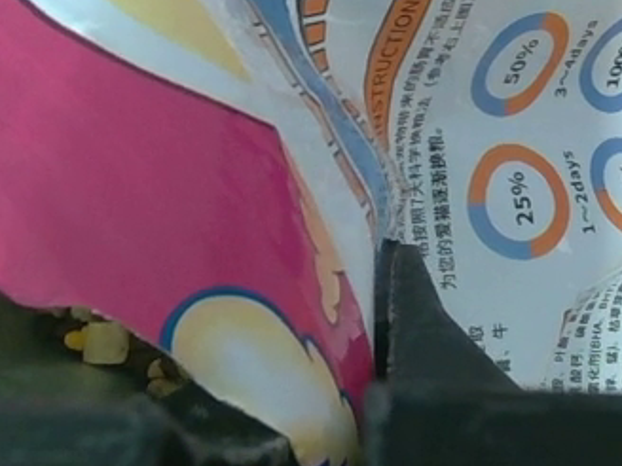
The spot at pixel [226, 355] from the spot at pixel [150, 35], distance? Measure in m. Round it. 0.04
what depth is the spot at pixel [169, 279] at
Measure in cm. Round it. 8
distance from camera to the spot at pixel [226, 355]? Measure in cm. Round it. 8
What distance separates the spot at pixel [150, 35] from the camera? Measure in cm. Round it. 9
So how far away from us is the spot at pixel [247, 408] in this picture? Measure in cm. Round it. 8
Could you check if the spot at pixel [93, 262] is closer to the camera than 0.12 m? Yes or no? Yes.
